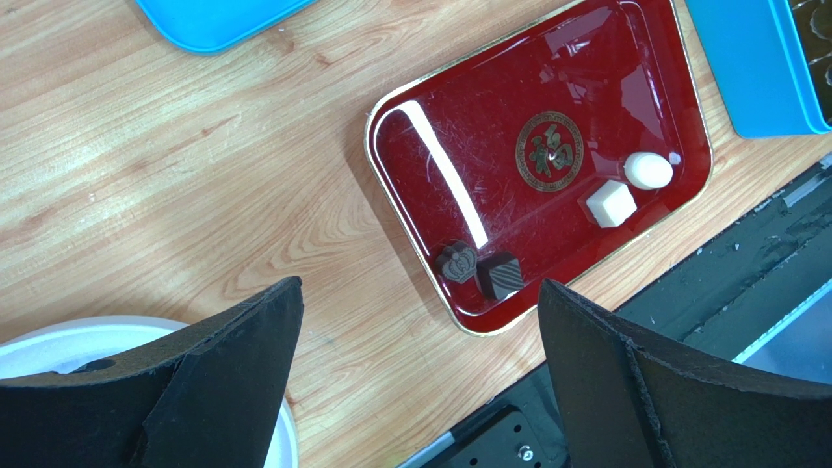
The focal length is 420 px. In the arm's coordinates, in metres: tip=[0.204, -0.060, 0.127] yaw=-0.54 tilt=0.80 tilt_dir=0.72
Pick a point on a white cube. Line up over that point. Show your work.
White cube: at (611, 204)
Where the gripper would land: (363, 244)
Offset right in the image ~ 0.173 m
Offset up in the image ~ 0.024 m
Image right, in the arm's axes = (cos(yaw), sin(yaw)) = (cos(-0.54), sin(-0.54)) = (0.858, -0.514)
Image up, in the arm's axes = (-sin(yaw), cos(yaw)) = (0.514, 0.858)
Move = offset right * image right + offset up * image up = 0.173 * (0.858, -0.514) + 0.024 * (0.514, 0.858) = (0.161, -0.068) m
Target = tip + move = (0.204, -0.060) + (0.161, -0.068) = (0.365, -0.128) m
Distance to move = sqrt(0.161**2 + (-0.068)**2) = 0.175 m
Lined up to begin with (within 0.02 m)? 0.175 >= 0.02, so no
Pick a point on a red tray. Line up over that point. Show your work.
Red tray: at (469, 127)
Where the gripper would land: (363, 244)
Offset right in the image ~ 0.068 m
Offset up in the image ~ 0.075 m
Image right, in the arm's axes = (cos(yaw), sin(yaw)) = (cos(-0.54), sin(-0.54)) = (0.858, -0.514)
Image up, in the arm's axes = (-sin(yaw), cos(yaw)) = (0.514, 0.858)
Move = offset right * image right + offset up * image up = 0.068 * (0.858, -0.514) + 0.075 * (0.514, 0.858) = (0.097, 0.029) m
Target = tip + move = (0.204, -0.060) + (0.097, 0.029) = (0.301, -0.031) m
Distance to move = sqrt(0.097**2 + 0.029**2) = 0.101 m
Lined up to begin with (within 0.02 m)? 0.101 >= 0.02, so no
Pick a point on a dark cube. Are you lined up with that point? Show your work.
Dark cube: at (498, 275)
Where the gripper would land: (363, 244)
Offset right in the image ~ 0.086 m
Offset up in the image ~ -0.022 m
Image right, in the arm's axes = (cos(yaw), sin(yaw)) = (cos(-0.54), sin(-0.54)) = (0.858, -0.514)
Image up, in the arm's axes = (-sin(yaw), cos(yaw)) = (0.514, 0.858)
Move = offset right * image right + offset up * image up = 0.086 * (0.858, -0.514) + (-0.022) * (0.514, 0.858) = (0.062, -0.063) m
Target = tip + move = (0.204, -0.060) + (0.062, -0.063) = (0.266, -0.123) m
Distance to move = sqrt(0.062**2 + (-0.063)**2) = 0.088 m
Lined up (within 0.02 m)? 0.088 >= 0.02, so no
